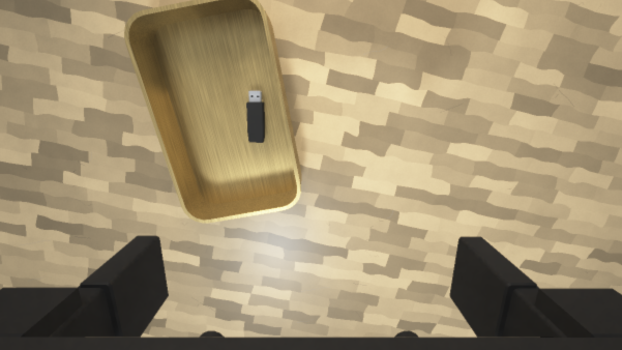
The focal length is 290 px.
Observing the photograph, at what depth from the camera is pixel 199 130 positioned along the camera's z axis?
0.19 metres

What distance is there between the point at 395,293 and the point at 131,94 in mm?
242

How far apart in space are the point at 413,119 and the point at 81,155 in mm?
227

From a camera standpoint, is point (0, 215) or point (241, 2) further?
point (0, 215)

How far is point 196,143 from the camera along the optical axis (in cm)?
19.5

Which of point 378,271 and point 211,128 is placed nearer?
point 211,128

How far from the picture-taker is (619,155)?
0.21 meters

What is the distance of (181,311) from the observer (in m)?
0.24

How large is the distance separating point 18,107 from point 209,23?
13.8 centimetres

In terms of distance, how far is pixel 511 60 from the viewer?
186 millimetres

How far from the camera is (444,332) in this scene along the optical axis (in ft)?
0.83

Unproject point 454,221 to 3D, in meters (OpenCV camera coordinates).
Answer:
(0.108, 0.035, 0.219)

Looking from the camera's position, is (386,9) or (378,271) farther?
(378,271)

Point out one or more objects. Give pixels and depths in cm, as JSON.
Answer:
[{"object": "plug", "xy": [256, 117], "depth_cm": 18.3}, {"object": "tray", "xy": [209, 100], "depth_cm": 18.7}]

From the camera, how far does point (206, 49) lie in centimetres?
17.8

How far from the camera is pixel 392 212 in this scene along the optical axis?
0.710ft

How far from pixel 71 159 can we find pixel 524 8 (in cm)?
30.7

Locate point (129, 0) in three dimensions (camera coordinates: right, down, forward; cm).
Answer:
(-10.6, -10.2, 17.2)
